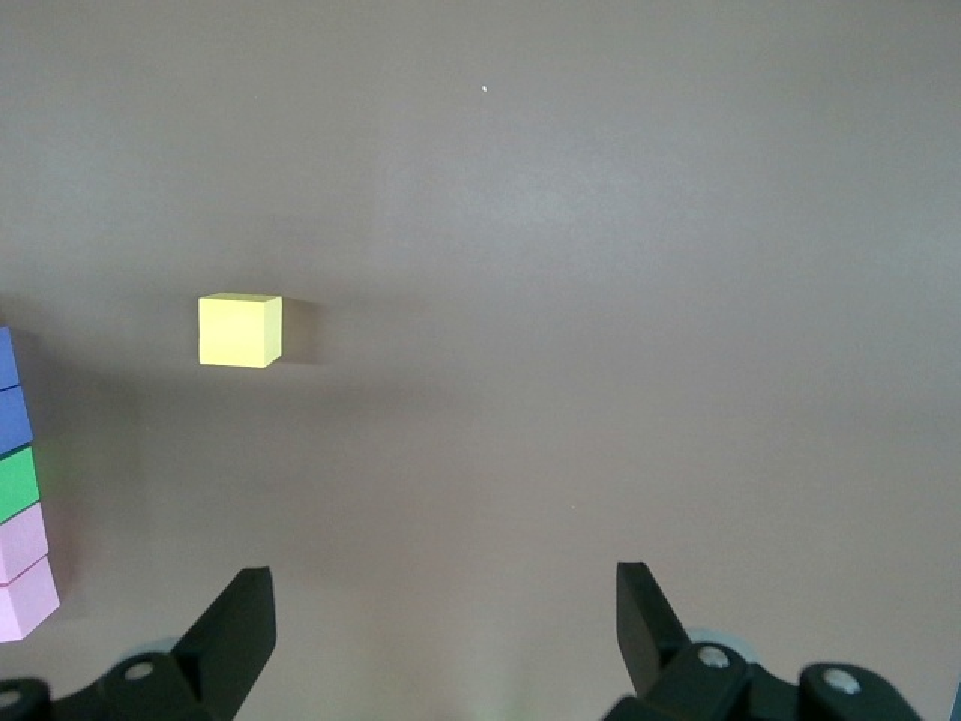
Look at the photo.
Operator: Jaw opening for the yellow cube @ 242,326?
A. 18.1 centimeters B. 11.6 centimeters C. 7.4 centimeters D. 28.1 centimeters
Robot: C
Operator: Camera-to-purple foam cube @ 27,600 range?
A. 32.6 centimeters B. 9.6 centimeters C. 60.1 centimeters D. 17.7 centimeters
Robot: C
